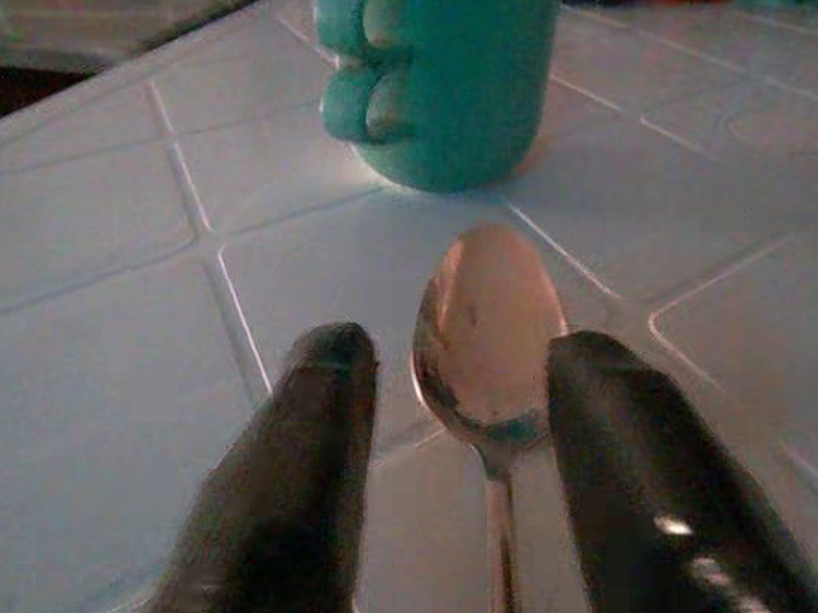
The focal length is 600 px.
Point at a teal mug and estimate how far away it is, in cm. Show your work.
Pixel: (437, 98)
Edge pixels: (325, 92), (544, 92)
Apparent span = 544 − 325 = 219 px
Physical span ≈ 7.2 cm
Distance from the camera = focal length × physical span ÷ apparent span = 600 × 7.2 ÷ 219 = 19.7 cm
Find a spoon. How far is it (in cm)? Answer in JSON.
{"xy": [490, 319], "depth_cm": 14.7}
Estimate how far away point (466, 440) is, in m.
0.133
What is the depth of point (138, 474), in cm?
13.3
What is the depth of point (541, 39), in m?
0.183
